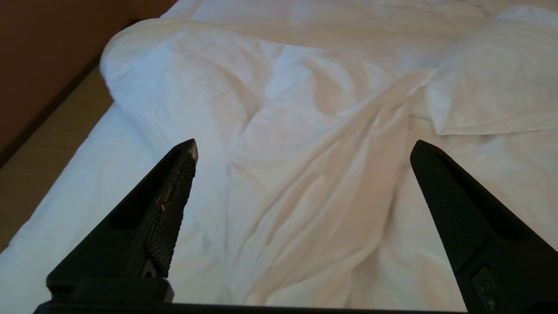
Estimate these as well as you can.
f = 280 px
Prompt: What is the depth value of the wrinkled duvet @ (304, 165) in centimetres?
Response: 34.6

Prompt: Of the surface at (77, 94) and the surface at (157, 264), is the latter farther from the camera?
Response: nope

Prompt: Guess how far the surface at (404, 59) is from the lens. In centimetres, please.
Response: 78.1

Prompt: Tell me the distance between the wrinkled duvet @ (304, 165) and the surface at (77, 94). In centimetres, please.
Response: 165.3

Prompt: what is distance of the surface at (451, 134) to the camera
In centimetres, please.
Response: 54.6

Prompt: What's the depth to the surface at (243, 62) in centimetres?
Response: 56.5

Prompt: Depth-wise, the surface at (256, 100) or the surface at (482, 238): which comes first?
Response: surface at (482, 238)

